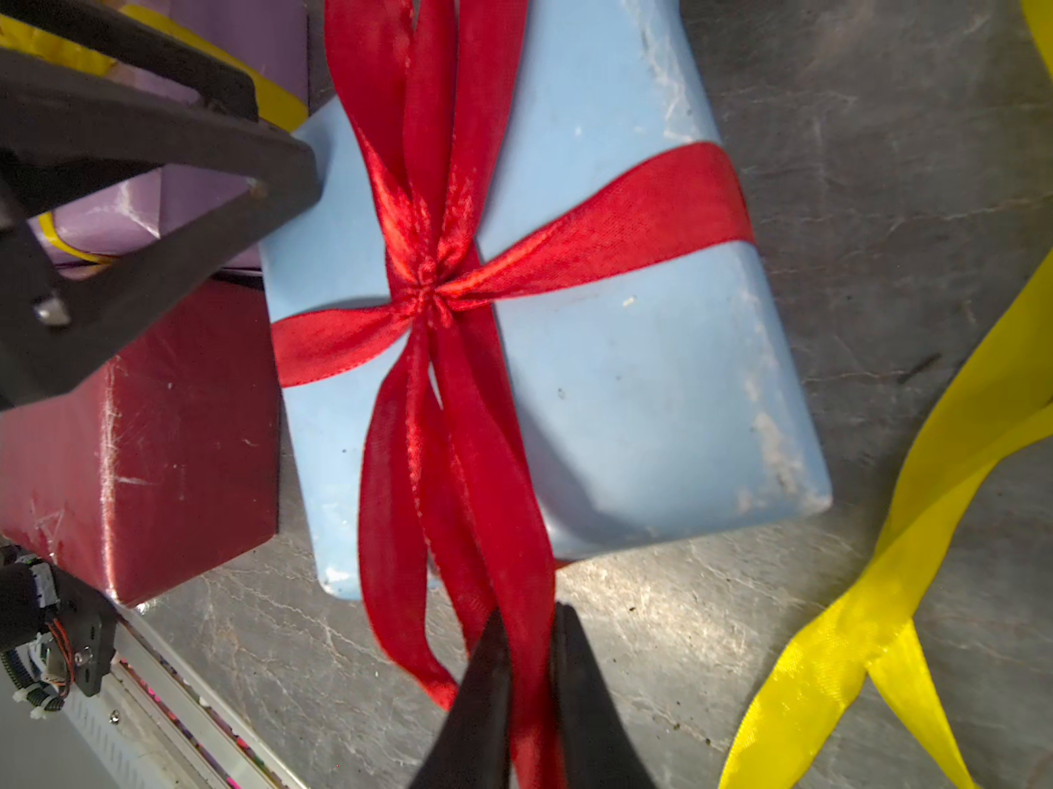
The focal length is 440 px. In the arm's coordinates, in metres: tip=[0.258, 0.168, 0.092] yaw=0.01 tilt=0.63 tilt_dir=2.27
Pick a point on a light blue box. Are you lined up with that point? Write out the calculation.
Light blue box: pixel (670, 442)
Where the gripper would land if lowered straight down: (620, 526)
Error right in the image ≈ 0.028 m
Error up in the image ≈ 0.041 m
Image right, in the arm's axes = (cos(yaw), sin(yaw)) = (cos(0.01), sin(0.01)) = (1.000, 0.010)
Image up, in the arm's axes = (-sin(yaw), cos(yaw)) = (-0.010, 1.000)
Move = error right * image right + error up * image up = 0.028 * (1.000, 0.010) + 0.041 * (-0.010, 1.000) = (0.028, 0.041) m
Goal = tip + move = (0.258, 0.168) + (0.028, 0.041) = (0.286, 0.209) m
Distance to move = sqrt(0.028^2 + 0.041^2) = 0.050 m
Lined up (within 0.02 m)? 0.050 >= 0.02, so no
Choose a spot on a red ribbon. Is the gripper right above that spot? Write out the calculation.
Red ribbon: pixel (425, 80)
Where the gripper would land if lowered straight down: (620, 526)
Error right in the image ≈ -0.018 m
Error up in the image ≈ 0.108 m
Image right, in the arm's axes = (cos(yaw), sin(yaw)) = (cos(0.01), sin(0.01)) = (1.000, 0.010)
Image up, in the arm's axes = (-sin(yaw), cos(yaw)) = (-0.010, 1.000)
Move = error right * image right + error up * image up = -0.018 * (1.000, 0.010) + 0.108 * (-0.010, 1.000) = (-0.019, 0.108) m
Goal = tip + move = (0.258, 0.168) + (-0.019, 0.108) = (0.239, 0.276) m
Distance to move = sqrt((-0.019)^2 + 0.108^2) = 0.110 m
Lined up (within 0.02 m)? 0.110 >= 0.02, so no
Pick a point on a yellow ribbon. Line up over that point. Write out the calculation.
Yellow ribbon: pixel (995, 412)
Where the gripper would land if lowered straight down: (620, 526)
Error right in the image ≈ 0.104 m
Error up in the image ≈ 0.044 m
Image right, in the arm's axes = (cos(yaw), sin(yaw)) = (cos(0.01), sin(0.01)) = (1.000, 0.010)
Image up, in the arm's axes = (-sin(yaw), cos(yaw)) = (-0.010, 1.000)
Move = error right * image right + error up * image up = 0.104 * (1.000, 0.010) + 0.044 * (-0.010, 1.000) = (0.104, 0.045) m
Goal = tip + move = (0.258, 0.168) + (0.104, 0.045) = (0.362, 0.213) m
Distance to move = sqrt(0.104^2 + 0.045^2) = 0.113 m
Lined up to begin with (within 0.02 m)? 0.113 >= 0.02, so no
